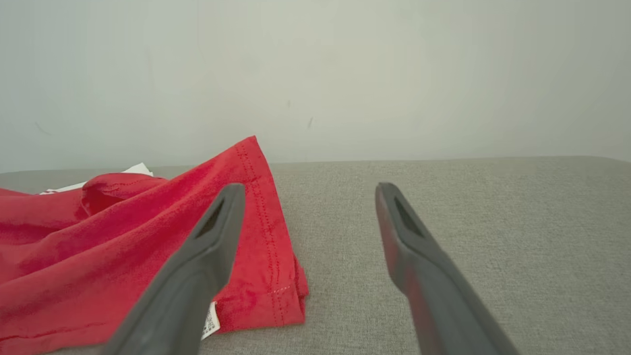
how far the hem located at [267, 239] from the point at [485, 281]
A rough figure will do. Answer in a sentence.
=> The distance of the hem located at [267, 239] from the point at [485, 281] is about 0.16 m.
Find the distance between the point at [582, 111] and the camera. A rough figure will do. Answer in a sentence.
=> As far as I can tell, the point at [582, 111] is 0.48 m from the camera.
Depth reading at the hem located at [267, 239]? A rough figure will do. Answer in a sentence.
=> Along the camera's viewing axis, the hem located at [267, 239] is 0.24 m out.
